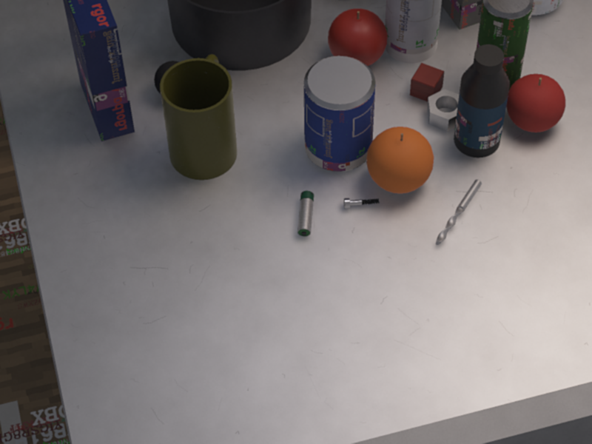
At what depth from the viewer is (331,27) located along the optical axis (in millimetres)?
1559

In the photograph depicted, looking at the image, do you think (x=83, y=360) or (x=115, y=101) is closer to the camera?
(x=83, y=360)

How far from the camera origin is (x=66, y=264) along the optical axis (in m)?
1.429

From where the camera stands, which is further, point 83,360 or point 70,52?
point 70,52

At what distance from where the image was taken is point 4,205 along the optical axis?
92.91 inches

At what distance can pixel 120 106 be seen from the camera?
149.0 cm

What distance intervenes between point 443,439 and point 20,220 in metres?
1.667

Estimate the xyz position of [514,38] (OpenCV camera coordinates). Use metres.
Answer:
(0.232, -0.195, 1.472)

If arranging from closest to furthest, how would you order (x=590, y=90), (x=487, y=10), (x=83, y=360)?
(x=83, y=360) < (x=487, y=10) < (x=590, y=90)

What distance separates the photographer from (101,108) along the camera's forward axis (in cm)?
148.2

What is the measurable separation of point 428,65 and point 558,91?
149 millimetres

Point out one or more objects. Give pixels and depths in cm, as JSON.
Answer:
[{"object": "mug", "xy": [203, 130], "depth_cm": 142.5}]

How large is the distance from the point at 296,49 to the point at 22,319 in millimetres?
842

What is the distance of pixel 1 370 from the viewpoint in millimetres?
2170

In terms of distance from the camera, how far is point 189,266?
56.11 inches

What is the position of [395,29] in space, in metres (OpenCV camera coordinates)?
(0.111, -0.216, 1.553)

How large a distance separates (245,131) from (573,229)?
0.371m

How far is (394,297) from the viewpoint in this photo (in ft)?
4.592
